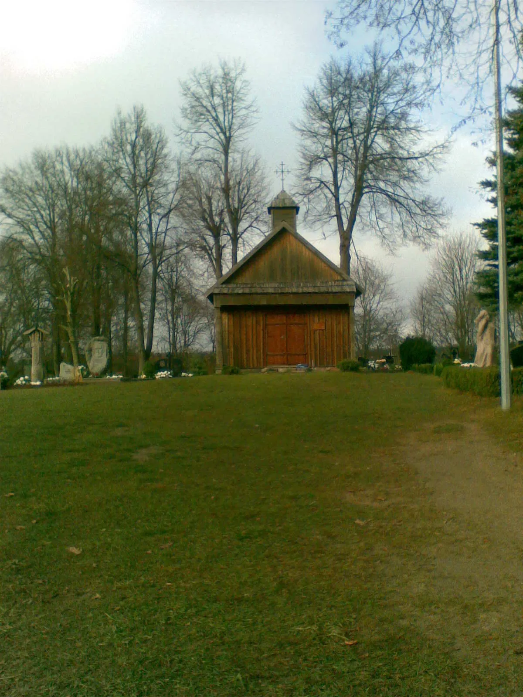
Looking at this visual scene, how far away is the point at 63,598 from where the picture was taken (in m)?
5.14

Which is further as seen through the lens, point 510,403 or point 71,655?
point 510,403

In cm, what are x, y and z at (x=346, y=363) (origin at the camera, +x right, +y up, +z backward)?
(310, -57, -2398)

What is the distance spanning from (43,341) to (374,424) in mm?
22206

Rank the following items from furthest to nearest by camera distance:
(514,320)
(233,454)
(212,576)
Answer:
(514,320)
(233,454)
(212,576)

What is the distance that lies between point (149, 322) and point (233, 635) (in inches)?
1534

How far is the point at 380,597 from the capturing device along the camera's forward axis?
17.0 ft

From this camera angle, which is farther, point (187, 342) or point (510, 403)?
point (187, 342)

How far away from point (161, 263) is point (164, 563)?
1497 inches

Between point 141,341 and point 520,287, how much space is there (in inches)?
954

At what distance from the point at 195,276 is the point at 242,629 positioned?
40856mm

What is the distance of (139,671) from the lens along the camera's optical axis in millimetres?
3994

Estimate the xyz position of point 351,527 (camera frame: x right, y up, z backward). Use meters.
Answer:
(0.98, -1.93, -7.08)

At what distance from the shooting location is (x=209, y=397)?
17.1 m

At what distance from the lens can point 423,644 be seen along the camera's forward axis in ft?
14.2

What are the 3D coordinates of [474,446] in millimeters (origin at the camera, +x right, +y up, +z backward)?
(3539, -1623, -10883)

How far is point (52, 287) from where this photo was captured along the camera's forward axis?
41625mm

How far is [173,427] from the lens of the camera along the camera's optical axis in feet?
41.7

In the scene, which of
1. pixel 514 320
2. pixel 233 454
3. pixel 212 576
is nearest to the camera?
pixel 212 576

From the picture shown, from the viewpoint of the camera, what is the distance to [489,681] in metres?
3.84

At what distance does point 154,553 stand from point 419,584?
7.97 feet

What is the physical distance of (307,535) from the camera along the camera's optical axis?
680 centimetres

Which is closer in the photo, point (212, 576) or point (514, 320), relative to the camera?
point (212, 576)
